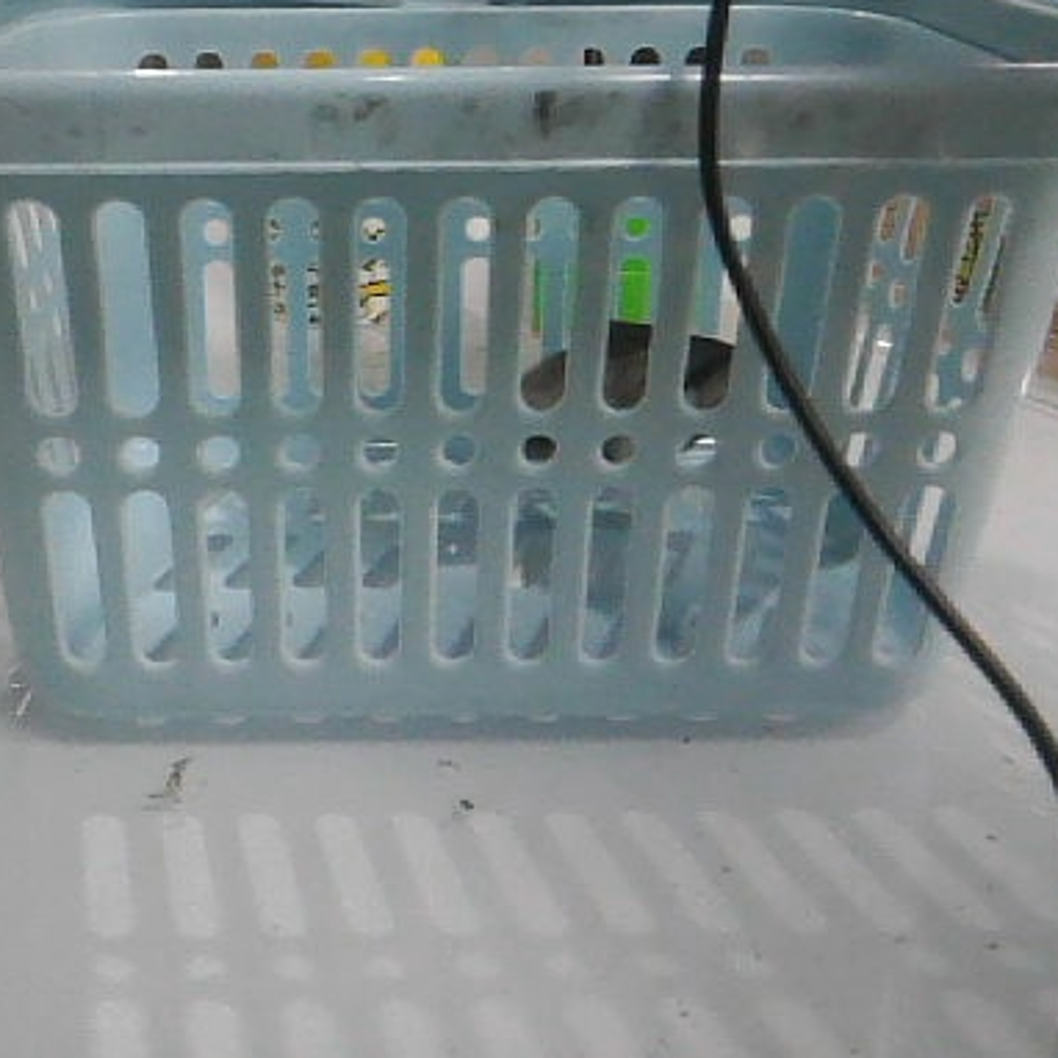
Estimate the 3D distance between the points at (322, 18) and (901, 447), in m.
0.252
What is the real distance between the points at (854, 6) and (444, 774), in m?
0.290
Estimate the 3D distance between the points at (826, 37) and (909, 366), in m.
0.192
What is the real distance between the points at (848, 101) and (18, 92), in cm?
16.3
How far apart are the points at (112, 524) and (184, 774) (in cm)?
7.3
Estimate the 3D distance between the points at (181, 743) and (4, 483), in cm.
8.9
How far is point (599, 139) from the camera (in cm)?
27.1
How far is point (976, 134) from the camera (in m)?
0.272
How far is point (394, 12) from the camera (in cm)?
47.4
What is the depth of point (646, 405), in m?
0.318
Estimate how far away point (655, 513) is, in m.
0.331
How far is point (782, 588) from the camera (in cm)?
34.5
